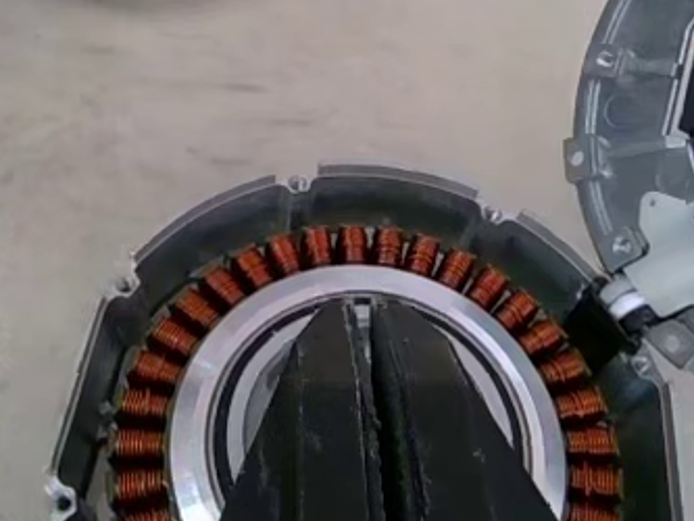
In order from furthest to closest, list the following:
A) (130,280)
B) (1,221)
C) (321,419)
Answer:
(1,221) > (130,280) > (321,419)

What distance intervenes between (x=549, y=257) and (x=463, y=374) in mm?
61

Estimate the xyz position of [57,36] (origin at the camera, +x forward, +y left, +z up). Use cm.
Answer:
(19.4, 7.1, 5.5)

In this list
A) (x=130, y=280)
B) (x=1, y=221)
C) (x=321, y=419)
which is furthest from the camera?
(x=1, y=221)

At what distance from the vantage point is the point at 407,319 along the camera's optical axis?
93 millimetres

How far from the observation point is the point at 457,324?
13.3 centimetres

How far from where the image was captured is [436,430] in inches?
2.90

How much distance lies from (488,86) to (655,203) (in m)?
0.08

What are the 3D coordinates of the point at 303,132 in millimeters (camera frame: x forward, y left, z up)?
(187, 10, 30)

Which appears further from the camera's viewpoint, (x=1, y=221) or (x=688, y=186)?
(x=1, y=221)

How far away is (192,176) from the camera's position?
0.18 meters

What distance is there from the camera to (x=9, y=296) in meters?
0.16

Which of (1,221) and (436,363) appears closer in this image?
(436,363)

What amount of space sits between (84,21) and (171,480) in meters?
0.13

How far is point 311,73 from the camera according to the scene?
7.76 inches

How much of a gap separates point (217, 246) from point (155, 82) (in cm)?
7.1

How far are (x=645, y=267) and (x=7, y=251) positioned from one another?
11.9 cm

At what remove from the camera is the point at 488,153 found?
0.19 m

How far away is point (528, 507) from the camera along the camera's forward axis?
0.07 m

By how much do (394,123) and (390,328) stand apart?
0.11m

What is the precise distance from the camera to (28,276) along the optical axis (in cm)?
16.1

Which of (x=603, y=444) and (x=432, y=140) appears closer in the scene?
(x=603, y=444)

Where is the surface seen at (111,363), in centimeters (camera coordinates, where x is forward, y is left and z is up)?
(12.6, 3.6, -1.6)
